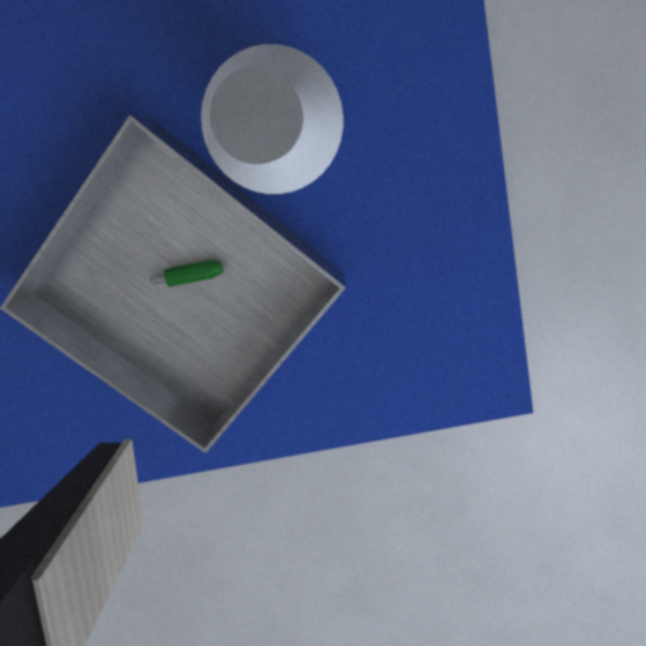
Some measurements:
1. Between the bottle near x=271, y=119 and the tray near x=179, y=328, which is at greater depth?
the tray
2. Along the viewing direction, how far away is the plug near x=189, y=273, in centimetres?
around 37.8 cm
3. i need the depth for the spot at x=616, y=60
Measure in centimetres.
around 35.4 cm
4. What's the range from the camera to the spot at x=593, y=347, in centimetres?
around 40.6 cm
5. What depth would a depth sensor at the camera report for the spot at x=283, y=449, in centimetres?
around 43.0 cm
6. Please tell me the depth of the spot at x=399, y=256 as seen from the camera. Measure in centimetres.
around 38.7 cm
